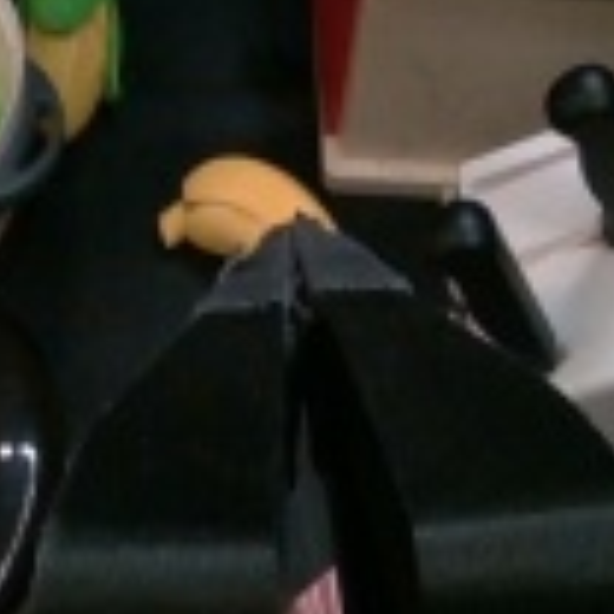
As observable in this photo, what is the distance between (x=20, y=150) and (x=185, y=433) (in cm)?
27.7

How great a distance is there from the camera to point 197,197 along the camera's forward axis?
0.373 meters

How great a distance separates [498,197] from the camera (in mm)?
287

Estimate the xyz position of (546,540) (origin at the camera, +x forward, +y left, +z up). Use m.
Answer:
(0.076, -0.019, -0.014)

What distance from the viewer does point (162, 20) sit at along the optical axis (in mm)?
444

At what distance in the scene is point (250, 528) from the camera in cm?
7.7

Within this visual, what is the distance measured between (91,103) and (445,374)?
0.323 meters

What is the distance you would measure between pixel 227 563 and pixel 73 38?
0.339 m

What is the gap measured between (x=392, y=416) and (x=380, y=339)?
0.015 m

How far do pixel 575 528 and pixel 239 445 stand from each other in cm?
3.0

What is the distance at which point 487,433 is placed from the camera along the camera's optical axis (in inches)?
3.46

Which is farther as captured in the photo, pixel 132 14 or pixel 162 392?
pixel 132 14

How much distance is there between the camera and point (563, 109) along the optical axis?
0.740 ft

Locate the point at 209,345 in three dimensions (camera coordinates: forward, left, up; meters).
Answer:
(0.105, 0.011, -0.003)

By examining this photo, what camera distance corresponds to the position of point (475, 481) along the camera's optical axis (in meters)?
0.082

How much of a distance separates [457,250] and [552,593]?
15.3cm

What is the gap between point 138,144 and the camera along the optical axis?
407 millimetres

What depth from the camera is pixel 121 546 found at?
0.075 metres

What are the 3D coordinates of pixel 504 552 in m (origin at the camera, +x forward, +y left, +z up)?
(0.076, -0.015, -0.014)
